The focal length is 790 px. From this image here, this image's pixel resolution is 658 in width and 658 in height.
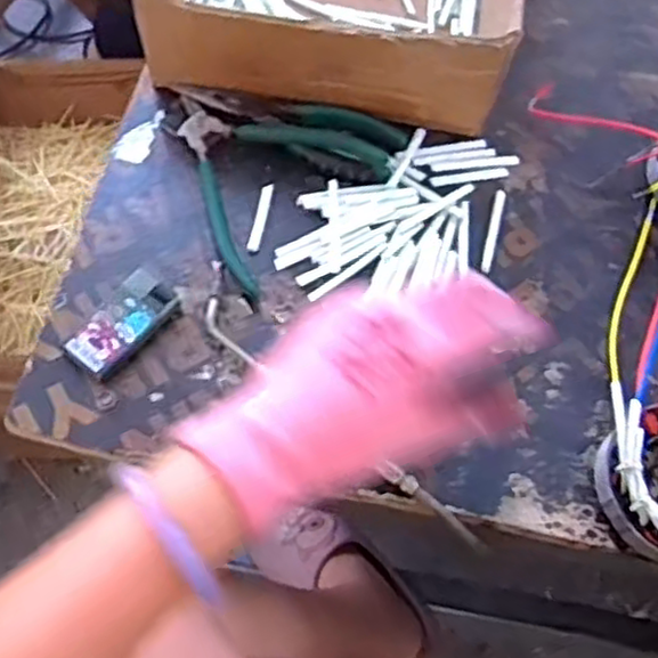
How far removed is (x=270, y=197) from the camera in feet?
1.69

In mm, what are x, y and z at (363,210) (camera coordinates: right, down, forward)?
(22, -76, 507)

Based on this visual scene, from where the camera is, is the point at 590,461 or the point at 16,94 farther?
the point at 16,94

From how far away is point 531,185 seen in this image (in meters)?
0.54

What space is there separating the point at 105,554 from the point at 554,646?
2.514 feet

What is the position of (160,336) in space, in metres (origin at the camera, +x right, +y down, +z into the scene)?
(-0.101, 0.005, 0.474)

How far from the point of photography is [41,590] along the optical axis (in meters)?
0.29

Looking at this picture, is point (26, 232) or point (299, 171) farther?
point (26, 232)

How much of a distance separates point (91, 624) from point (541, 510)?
256mm

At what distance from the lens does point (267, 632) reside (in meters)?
0.52

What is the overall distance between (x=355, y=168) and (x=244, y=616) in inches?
11.66

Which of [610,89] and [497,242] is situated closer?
[497,242]

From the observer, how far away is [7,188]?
901 millimetres

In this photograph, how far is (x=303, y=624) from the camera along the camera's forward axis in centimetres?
56.2

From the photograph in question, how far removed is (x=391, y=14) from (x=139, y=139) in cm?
21.5

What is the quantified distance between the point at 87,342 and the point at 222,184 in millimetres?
147

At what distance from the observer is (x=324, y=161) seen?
1.720 feet

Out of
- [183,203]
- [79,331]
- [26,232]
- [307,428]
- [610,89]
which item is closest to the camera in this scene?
[307,428]

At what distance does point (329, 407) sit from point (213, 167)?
10.13 inches

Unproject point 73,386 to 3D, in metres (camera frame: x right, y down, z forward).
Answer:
(-0.147, 0.033, 0.454)

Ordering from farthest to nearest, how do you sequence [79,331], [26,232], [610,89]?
[26,232]
[610,89]
[79,331]

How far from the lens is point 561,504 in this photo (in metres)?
0.45

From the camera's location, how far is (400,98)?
0.54m
